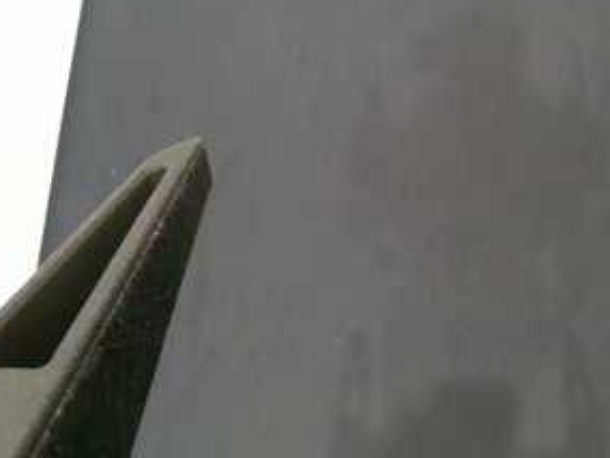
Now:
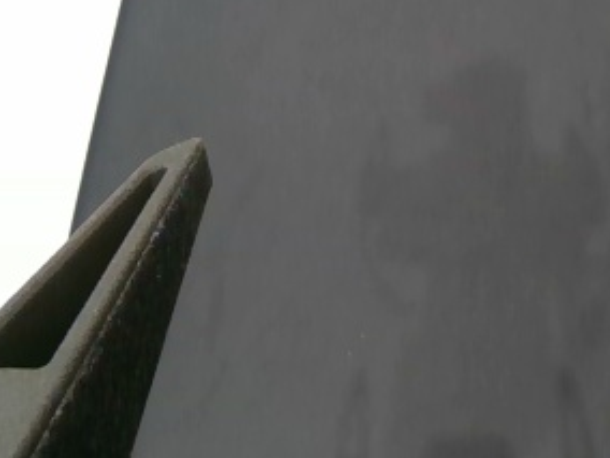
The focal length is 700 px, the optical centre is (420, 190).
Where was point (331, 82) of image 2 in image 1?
[312, 55]
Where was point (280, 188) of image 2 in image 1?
[261, 168]
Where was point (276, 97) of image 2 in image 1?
[254, 73]
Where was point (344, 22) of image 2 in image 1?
out of view
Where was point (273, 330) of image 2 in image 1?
[260, 315]
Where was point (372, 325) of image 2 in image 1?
[361, 309]
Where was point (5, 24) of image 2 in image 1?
out of view
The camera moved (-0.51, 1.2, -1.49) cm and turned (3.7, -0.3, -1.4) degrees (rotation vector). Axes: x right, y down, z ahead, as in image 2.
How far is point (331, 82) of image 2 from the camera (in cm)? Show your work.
Match in image 1: (312, 55)
Lens distortion: small
Without the rotation = (312, 55) rotated by (-3.7, 0.3, 1.4) degrees = (320, 99)
Shift in y = 99 - 82 = 17 px
Pixels from centre = 99 - 190 = -91 px
Depth = (focal length × move down - pixels from centre × move ahead) / shift = (700 × 1.2 - (-91) × (-1.49)) / 17 = (840 - 135.59) / 17 = 704.41 / 17 = 41.4 cm
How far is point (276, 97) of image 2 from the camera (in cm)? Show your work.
Match in image 1: (254, 73)
Lens distortion: small
Without the rotation = (254, 73) rotated by (-3.7, 0.3, 1.4) degrees = (262, 115)
Shift in y = 115 - 97 = 18 px
Pixels from centre = 115 - 190 = -75 px
Depth = (focal length × move down - pixels from centre × move ahead) / shift = (700 × 1.2 - (-75) × (-1.49)) / 18 = (840 - 111.75) / 18 = 728.25 / 18 = 40.5 cm
